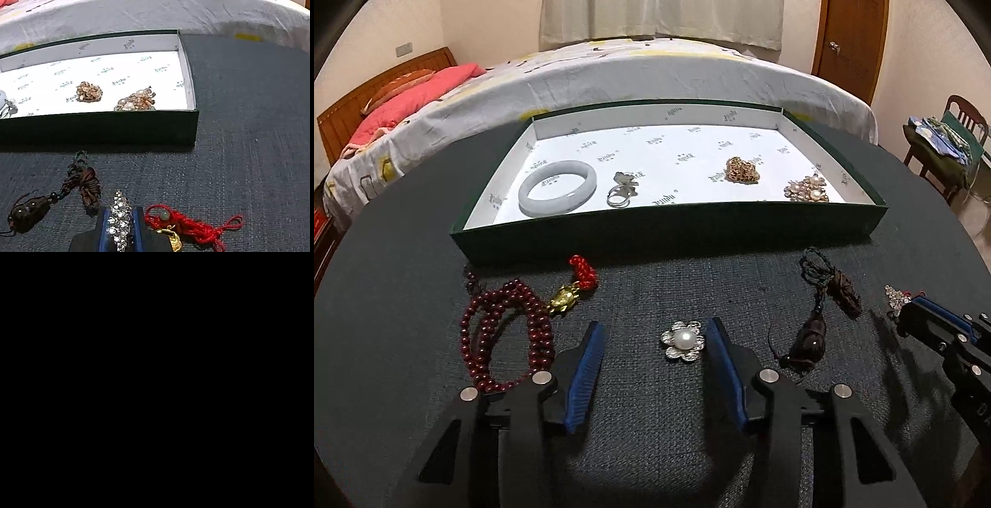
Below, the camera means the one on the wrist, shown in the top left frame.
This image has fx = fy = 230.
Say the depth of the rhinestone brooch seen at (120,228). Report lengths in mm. approximately 113 millimeters
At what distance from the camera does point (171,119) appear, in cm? approximately 17.6 centimeters
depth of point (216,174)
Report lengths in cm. approximately 17.1 centimeters
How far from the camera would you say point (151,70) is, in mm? approximately 299 millimeters
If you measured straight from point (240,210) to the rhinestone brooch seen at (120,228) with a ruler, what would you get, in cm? approximately 8.4 centimeters
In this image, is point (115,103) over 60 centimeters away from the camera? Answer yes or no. no
